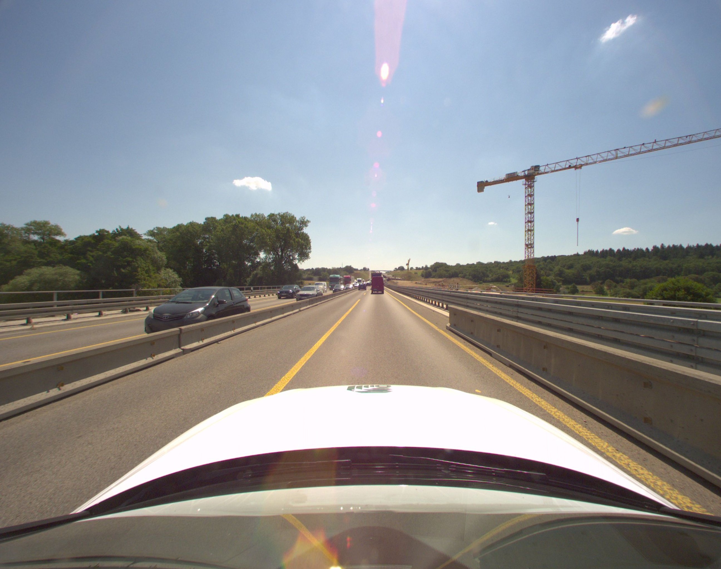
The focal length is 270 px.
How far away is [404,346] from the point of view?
6612 mm

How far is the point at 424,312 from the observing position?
46.4 feet

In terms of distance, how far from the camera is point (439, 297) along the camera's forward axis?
16.0 m

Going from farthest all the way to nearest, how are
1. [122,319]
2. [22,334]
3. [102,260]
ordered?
1. [102,260]
2. [122,319]
3. [22,334]

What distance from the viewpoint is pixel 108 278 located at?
180ft

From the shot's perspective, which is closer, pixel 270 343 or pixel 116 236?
pixel 270 343

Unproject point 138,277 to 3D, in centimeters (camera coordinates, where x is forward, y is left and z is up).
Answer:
(5289, 4459, 104)

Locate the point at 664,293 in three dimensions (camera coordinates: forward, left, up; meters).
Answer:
(37.16, -41.20, -1.40)

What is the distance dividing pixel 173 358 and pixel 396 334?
554 cm

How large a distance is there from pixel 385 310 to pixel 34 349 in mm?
13142

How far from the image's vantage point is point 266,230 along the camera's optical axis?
236 ft

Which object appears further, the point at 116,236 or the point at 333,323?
the point at 116,236

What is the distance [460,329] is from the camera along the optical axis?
7.97 meters

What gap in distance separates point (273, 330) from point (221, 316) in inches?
68.1

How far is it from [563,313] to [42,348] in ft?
40.1

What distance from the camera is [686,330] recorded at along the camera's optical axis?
339 cm

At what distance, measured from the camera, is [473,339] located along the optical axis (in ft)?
22.0

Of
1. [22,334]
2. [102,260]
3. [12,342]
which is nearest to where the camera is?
[12,342]

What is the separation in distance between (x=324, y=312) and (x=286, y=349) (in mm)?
8295

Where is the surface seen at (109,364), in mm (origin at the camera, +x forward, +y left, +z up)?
(4413, 4187, -1326)

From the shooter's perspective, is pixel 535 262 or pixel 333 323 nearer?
pixel 333 323

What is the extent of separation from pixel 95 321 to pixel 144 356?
10.3 metres

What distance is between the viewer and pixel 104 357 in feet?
14.3
